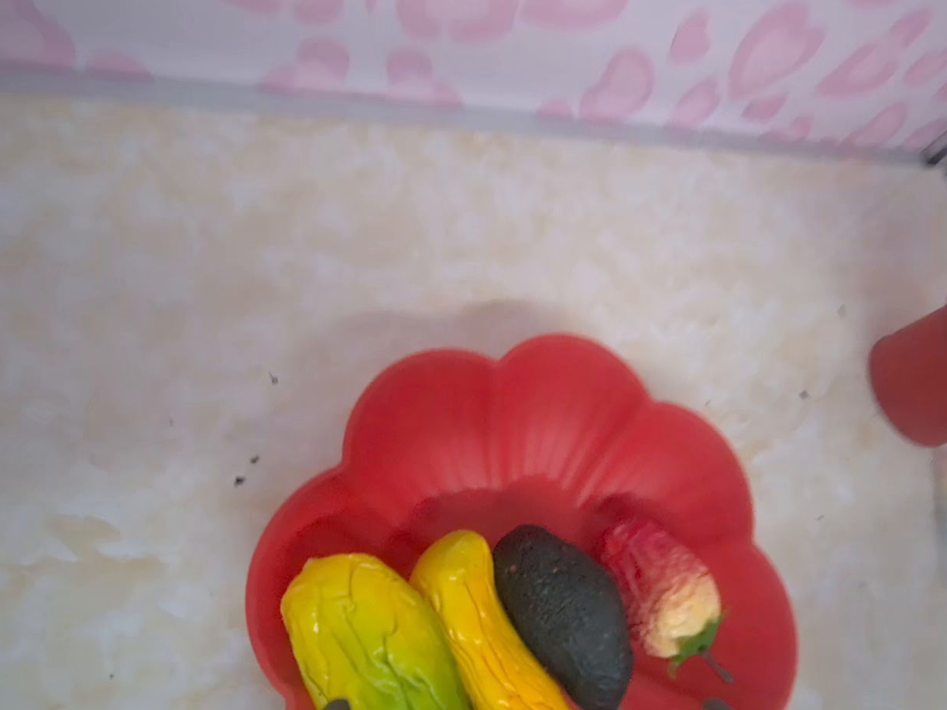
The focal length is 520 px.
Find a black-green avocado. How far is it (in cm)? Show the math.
Position in the image: (559, 592)
Opposite edges: (528, 646), (615, 583)
Size in pixels = sqrt((615 - 528)^2 + (646 - 583)^2) = 107 px
Actual size ≈ 4.9 cm
Distance from the camera = focal length * actual size / size in pixels = 520 * 4.9 / 107 = 23.8 cm
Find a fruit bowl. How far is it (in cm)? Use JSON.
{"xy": [533, 437], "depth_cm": 28.8}
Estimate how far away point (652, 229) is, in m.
0.39
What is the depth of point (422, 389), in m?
0.25
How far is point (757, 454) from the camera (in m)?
0.36
